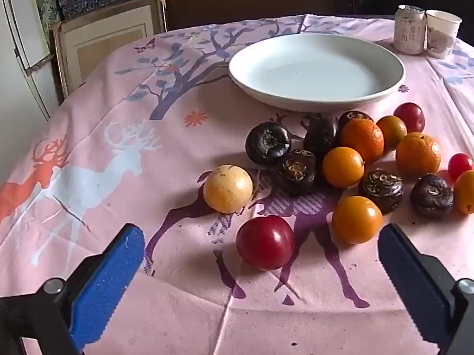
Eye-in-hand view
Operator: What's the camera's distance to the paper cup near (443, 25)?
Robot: Approx. 16.1 in
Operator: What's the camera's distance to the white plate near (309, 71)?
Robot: Approx. 16.8 in
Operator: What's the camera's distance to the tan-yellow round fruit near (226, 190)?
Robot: Approx. 9.1 in
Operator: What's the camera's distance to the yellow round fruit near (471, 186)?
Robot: Approx. 7.7 in
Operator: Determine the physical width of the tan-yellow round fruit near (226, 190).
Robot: Approx. 1.5 in
